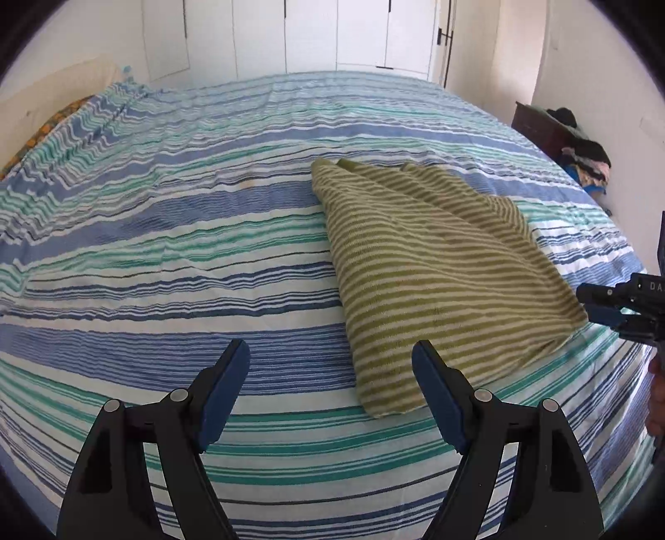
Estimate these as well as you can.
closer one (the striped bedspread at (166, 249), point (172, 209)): striped bedspread at (166, 249)
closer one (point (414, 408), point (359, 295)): point (414, 408)
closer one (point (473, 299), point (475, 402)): point (475, 402)
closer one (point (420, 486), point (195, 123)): point (420, 486)
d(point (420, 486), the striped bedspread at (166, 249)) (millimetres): 306
